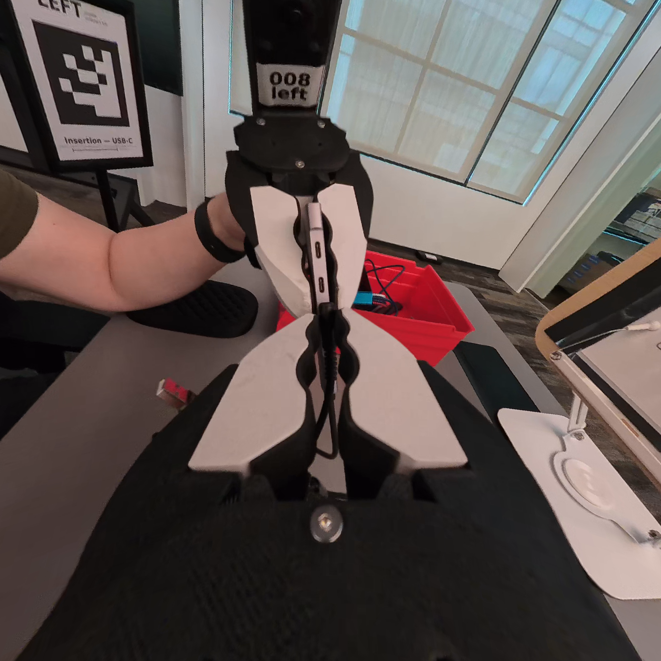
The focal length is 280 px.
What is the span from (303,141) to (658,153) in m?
3.745

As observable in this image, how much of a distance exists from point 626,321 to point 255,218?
42.3 centimetres

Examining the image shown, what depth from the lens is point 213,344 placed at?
40.5 cm

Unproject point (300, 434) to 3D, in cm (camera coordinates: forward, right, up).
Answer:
(7.1, -0.8, -2.7)

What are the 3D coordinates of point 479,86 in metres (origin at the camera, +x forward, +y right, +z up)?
(2.318, 1.248, 2.042)

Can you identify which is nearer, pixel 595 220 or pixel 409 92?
pixel 409 92

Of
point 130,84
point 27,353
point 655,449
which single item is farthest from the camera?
point 130,84

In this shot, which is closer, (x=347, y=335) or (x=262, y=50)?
(x=347, y=335)

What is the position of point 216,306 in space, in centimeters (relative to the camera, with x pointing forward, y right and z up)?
(44.1, -18.2, 3.9)

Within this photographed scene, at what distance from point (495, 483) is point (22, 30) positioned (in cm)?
88.4

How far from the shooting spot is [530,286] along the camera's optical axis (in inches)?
126.86

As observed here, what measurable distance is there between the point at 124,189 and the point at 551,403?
1801 millimetres

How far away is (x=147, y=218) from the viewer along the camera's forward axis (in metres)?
1.660

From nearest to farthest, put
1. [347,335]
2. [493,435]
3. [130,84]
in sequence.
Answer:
1. [493,435]
2. [347,335]
3. [130,84]

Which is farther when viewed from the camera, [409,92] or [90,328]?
[409,92]

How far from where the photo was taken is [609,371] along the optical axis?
0.312 metres

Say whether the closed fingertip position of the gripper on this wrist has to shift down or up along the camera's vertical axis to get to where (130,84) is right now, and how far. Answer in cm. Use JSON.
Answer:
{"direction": "up", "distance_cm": 56.4}

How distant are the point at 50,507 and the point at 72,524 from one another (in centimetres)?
2.5

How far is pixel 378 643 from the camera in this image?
38 millimetres

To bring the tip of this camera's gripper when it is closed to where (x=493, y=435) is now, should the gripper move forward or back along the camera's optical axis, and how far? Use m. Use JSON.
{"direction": "back", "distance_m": 0.075}

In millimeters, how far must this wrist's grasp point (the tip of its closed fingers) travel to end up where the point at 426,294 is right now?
463

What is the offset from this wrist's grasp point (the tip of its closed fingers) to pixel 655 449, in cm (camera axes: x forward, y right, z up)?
(11.6, 30.7, -11.9)

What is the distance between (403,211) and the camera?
285.0cm

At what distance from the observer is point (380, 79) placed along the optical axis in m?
2.251

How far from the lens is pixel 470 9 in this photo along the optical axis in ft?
6.676

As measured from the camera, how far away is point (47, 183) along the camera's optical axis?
2.125 m

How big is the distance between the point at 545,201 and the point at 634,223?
74.8cm
